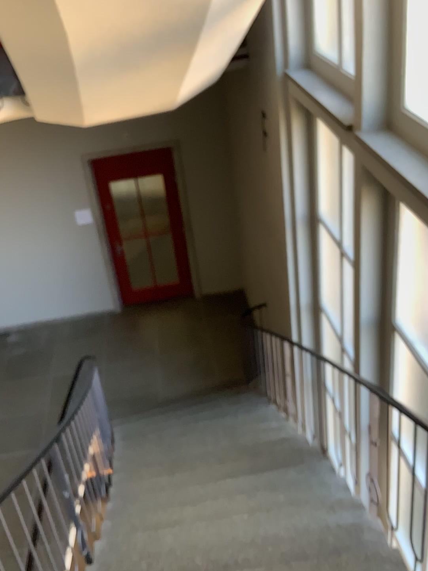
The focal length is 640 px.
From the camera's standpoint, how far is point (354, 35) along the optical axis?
127 inches

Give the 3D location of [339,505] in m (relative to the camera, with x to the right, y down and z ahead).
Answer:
(0.76, 1.33, 3.91)

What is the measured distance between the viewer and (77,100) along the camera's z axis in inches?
180

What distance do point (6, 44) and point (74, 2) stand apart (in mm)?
811

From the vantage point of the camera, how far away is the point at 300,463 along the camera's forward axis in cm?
476

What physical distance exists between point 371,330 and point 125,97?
2.44 m

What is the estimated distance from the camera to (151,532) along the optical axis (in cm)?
381

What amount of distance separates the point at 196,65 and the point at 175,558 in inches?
123

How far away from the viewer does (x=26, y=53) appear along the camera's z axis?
3.63 m

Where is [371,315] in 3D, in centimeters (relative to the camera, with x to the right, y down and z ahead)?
(97, 18, 398)

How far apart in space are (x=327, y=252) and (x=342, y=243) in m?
0.41

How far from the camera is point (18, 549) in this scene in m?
2.47

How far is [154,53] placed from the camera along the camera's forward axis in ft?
12.6

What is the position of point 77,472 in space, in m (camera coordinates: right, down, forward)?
(-0.74, 1.02, 3.47)

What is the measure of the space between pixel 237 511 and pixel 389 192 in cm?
211

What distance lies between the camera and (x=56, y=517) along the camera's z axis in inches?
122

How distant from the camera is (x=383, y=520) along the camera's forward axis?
11.9ft

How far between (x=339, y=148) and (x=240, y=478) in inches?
94.9
